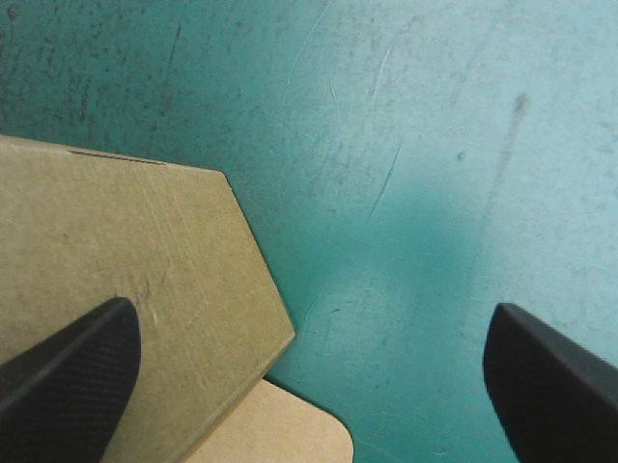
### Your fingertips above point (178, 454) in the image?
Yes

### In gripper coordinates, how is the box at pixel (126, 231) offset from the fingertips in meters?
Left: 0.059m, up: 0.012m and forward: 0.037m

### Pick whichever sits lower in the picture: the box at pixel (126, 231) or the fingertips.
The fingertips

